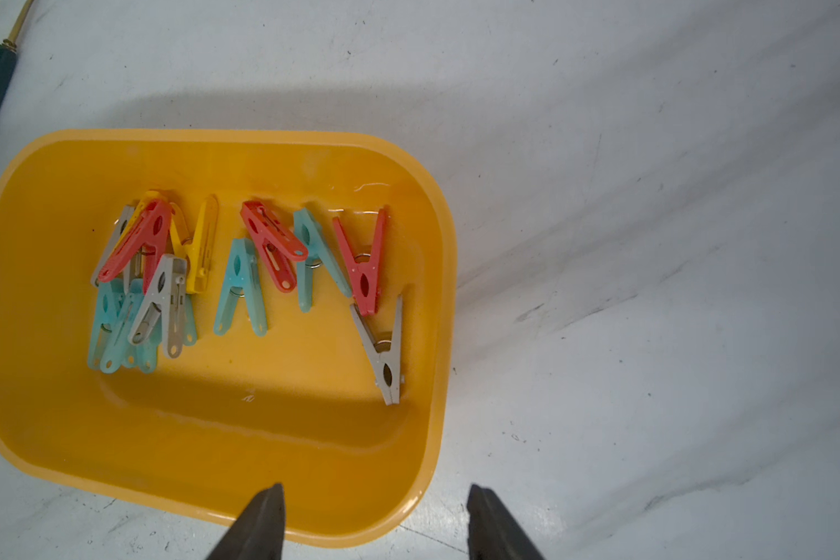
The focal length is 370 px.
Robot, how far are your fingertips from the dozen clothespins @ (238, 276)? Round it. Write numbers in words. Seventeen centimetres
